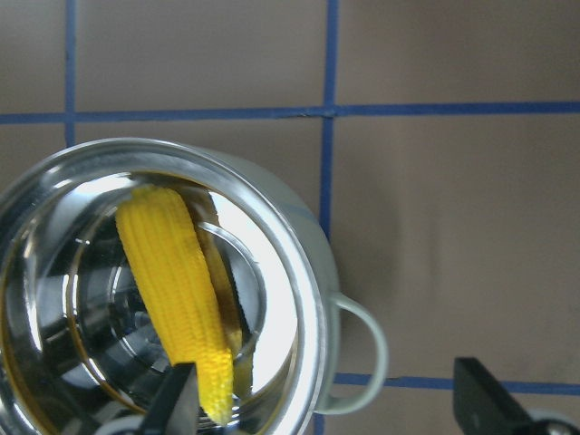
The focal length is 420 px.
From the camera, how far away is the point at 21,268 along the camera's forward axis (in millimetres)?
287

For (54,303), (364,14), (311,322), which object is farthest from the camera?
(364,14)

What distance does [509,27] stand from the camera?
344 mm

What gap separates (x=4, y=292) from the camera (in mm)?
280

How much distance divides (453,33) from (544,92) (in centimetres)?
8.9

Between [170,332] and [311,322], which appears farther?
[170,332]

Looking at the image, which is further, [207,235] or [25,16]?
[25,16]

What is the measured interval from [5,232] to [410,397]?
1.117 feet

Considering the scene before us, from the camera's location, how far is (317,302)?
24.0cm

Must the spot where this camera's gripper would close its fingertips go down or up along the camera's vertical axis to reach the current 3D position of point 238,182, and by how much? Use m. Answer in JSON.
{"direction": "up", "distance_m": 0.079}

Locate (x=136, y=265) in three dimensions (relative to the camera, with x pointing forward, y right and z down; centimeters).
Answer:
(30.3, -11.2, 3.3)

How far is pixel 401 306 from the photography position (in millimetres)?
367

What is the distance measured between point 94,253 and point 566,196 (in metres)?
0.391

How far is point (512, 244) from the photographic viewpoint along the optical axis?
0.353 m

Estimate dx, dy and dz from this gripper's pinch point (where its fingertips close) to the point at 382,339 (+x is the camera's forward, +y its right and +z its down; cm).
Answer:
(9.4, 4.3, 1.5)

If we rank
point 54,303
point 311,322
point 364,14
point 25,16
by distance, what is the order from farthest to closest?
point 25,16, point 364,14, point 54,303, point 311,322

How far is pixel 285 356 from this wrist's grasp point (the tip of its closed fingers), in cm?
18.3

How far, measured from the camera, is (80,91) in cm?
39.2

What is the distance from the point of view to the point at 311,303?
24.1 cm

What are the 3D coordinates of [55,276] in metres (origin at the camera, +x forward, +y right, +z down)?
(0.318, -0.178, 0.044)

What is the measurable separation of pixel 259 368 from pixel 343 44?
0.280 m

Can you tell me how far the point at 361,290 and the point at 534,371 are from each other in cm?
16.1

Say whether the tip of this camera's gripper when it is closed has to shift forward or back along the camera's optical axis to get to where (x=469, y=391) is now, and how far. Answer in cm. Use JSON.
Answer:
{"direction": "back", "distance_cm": 2.8}

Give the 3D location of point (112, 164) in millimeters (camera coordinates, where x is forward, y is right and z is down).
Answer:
(260, -110, -34)

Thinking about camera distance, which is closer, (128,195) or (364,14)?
(128,195)

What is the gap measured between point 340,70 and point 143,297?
0.245 m

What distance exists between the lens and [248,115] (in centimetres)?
37.4
